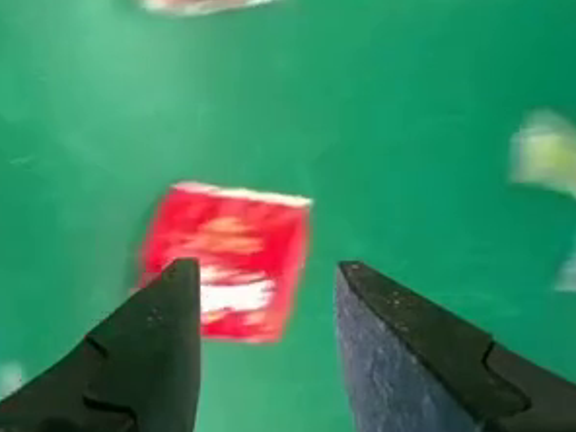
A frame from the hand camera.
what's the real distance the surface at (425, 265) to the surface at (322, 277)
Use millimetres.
61
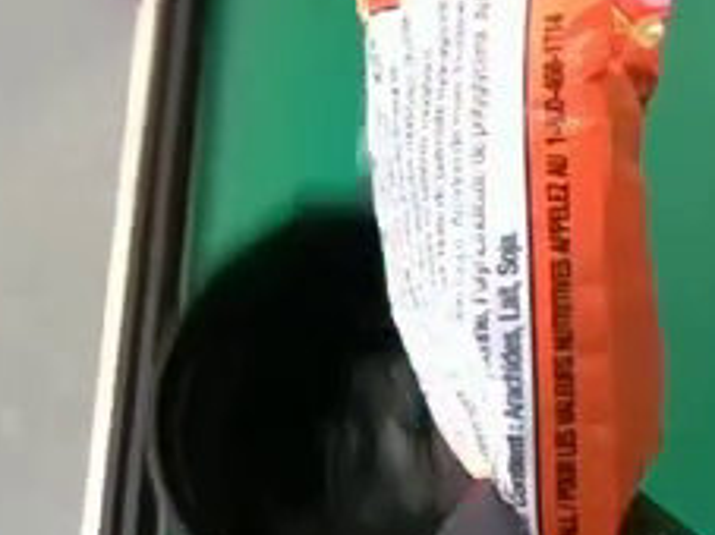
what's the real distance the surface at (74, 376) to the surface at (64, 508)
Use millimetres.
195
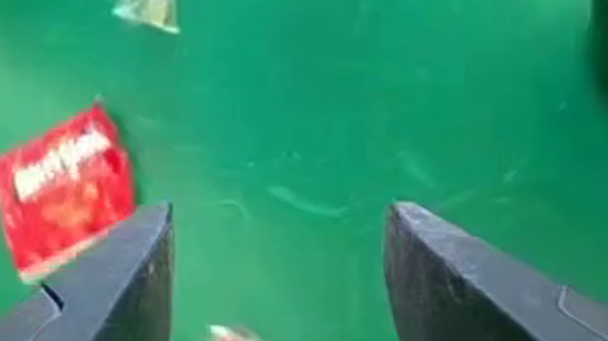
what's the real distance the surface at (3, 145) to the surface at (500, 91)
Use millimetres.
267
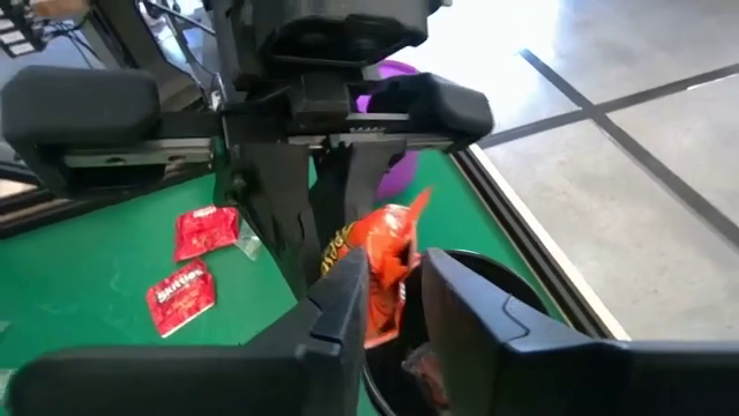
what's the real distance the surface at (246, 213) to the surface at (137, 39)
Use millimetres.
382
